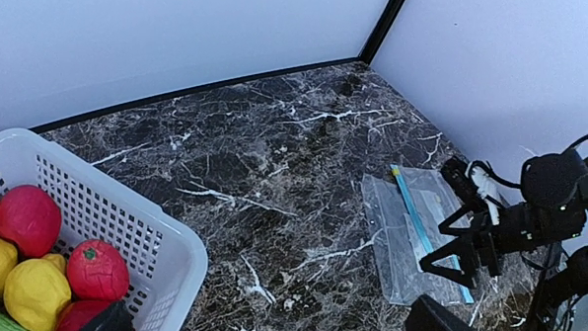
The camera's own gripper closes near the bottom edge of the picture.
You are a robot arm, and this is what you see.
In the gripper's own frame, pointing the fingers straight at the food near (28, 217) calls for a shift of 23 centimeters left and 9 centimeters down.
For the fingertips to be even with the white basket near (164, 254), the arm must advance 17 centimeters.
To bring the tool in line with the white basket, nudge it left.
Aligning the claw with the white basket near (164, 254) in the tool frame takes 10 centimeters left and 13 centimeters down.
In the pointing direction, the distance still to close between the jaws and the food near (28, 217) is 15 centimeters.
